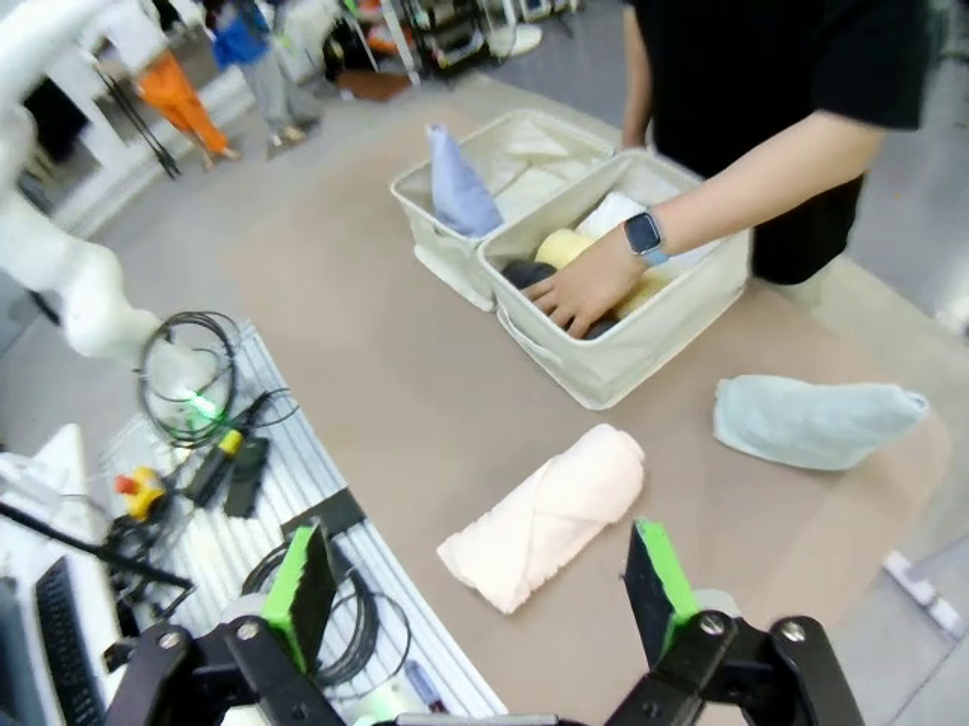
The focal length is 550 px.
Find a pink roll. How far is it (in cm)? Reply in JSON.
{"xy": [503, 555], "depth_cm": 51.1}
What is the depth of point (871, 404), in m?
0.392
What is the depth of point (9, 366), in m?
2.890
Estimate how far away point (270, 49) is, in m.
2.556
